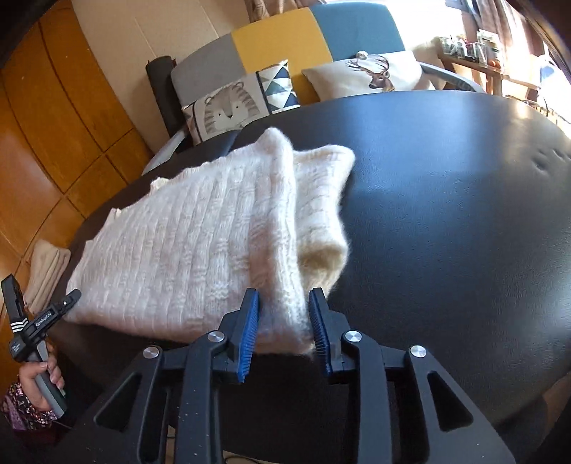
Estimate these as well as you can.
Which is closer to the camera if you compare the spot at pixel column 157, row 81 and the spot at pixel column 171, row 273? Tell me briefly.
The spot at pixel column 171, row 273, by the look of it.
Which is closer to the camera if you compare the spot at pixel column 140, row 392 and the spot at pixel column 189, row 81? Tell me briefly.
The spot at pixel column 140, row 392, by the look of it.
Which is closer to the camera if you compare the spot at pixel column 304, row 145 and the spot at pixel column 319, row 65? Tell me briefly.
The spot at pixel column 304, row 145, by the look of it.
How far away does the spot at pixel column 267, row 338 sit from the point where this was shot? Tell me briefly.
Close to 0.106m.
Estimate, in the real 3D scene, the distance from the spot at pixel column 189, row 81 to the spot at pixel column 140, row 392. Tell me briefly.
Roughly 1.212m in a straight line.
